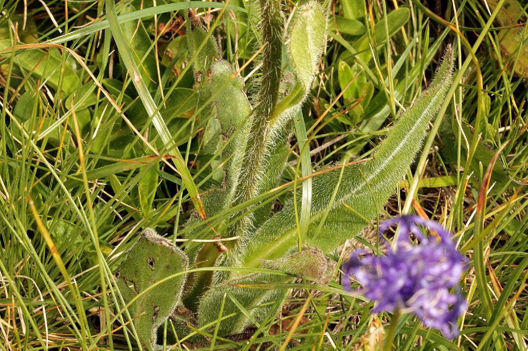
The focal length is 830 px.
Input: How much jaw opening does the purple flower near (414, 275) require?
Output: I'd put it at 2.5 centimetres.
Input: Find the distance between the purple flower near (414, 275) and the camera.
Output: The purple flower near (414, 275) sits about 16.8 centimetres away.
